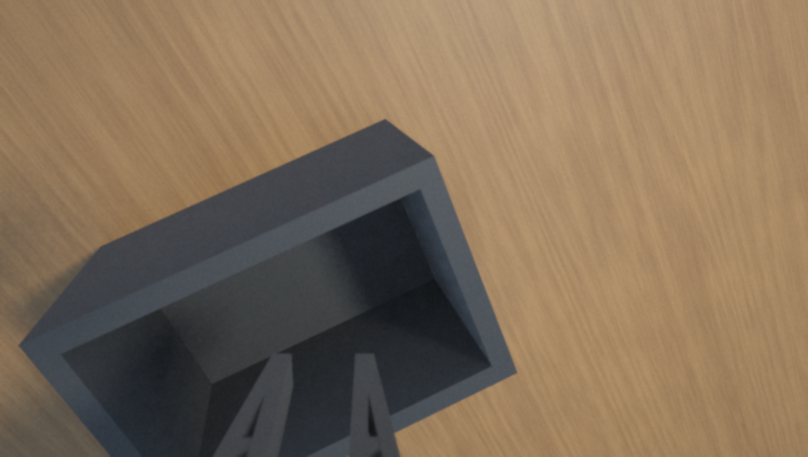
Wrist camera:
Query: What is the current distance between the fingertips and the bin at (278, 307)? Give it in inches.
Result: ~4.0 inches.
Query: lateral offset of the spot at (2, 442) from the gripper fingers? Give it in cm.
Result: Left by 13.2 centimeters.
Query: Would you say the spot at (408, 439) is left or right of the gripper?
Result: Right.
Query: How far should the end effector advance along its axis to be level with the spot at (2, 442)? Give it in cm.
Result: ~7.2 centimeters.
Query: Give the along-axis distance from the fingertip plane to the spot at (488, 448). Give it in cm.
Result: ~10.3 centimeters.
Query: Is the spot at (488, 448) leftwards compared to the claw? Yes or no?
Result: No.
